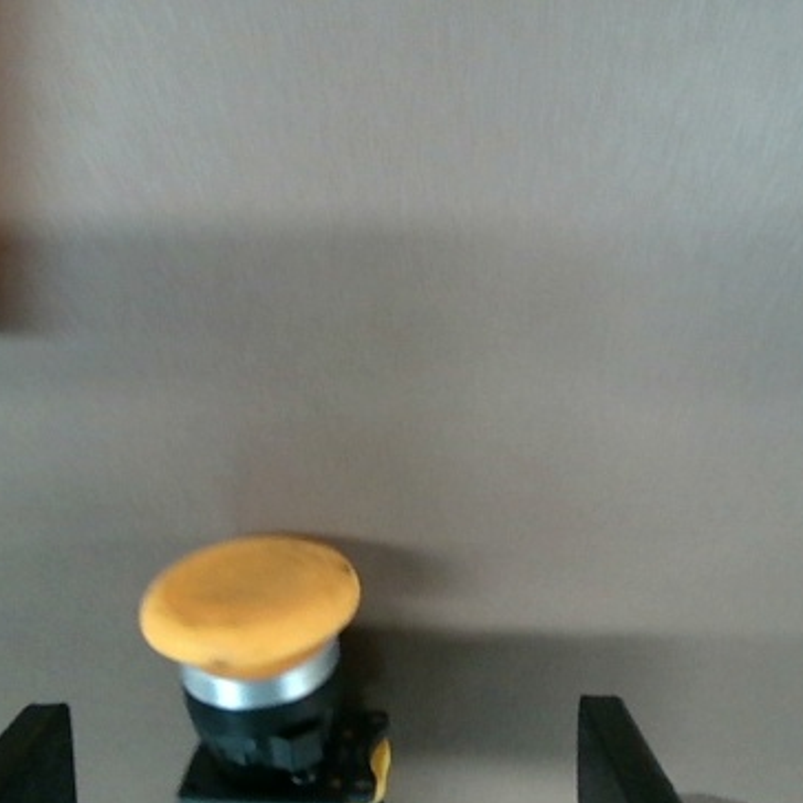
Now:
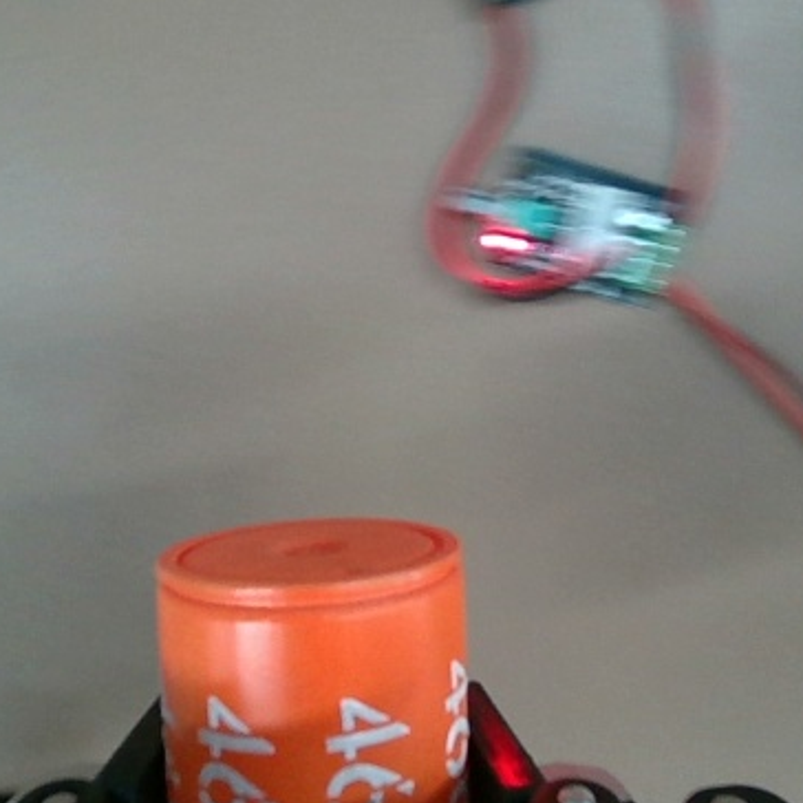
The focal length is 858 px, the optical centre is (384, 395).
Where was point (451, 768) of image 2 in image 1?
moved
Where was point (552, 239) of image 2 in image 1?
out of view
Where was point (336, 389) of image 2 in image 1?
out of view
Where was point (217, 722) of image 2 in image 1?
moved
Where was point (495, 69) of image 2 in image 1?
out of view
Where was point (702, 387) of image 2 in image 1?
out of view
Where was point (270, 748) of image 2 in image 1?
moved
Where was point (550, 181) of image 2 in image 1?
out of view
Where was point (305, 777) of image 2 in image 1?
moved
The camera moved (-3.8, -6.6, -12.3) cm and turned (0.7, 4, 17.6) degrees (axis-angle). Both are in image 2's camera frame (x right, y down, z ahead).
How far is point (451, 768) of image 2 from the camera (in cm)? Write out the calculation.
In image 1: it moved, so can't triangulate
Depth ~ 12.0 cm
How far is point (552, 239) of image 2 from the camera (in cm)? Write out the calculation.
In image 1: out of view, so can't triangulate
Depth ~ 24.4 cm
